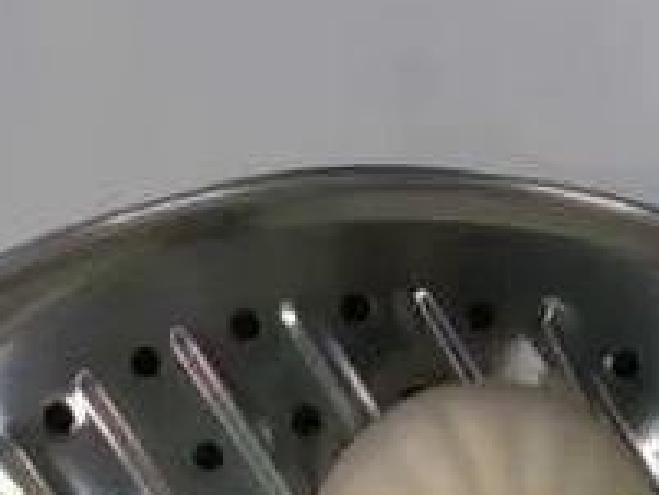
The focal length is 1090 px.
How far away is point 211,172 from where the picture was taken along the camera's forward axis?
0.40m

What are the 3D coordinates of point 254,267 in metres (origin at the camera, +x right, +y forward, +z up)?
(-0.016, 0.241, -0.005)

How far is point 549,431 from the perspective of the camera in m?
0.23

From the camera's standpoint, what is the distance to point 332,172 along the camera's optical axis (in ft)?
0.56

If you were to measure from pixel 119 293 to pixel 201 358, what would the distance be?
2.2cm

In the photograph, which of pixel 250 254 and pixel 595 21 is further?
pixel 595 21

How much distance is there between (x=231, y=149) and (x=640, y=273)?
0.635ft

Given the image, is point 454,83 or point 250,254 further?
point 454,83

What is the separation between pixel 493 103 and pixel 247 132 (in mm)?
89

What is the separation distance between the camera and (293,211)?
0.18 meters

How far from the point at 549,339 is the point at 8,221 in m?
0.23

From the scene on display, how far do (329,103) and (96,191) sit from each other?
87 millimetres

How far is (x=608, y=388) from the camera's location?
24.3 centimetres

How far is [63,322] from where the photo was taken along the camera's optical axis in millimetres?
239

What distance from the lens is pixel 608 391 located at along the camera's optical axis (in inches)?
9.56

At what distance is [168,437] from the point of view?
24.4cm

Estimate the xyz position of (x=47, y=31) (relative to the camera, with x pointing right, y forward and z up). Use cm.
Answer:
(-9.5, 39.7, 7.3)

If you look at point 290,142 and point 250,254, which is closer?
point 250,254

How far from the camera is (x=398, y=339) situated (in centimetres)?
24.3

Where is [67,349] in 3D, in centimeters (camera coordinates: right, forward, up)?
(-5.5, 24.1, -2.2)

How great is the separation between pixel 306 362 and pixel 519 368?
4.8 centimetres
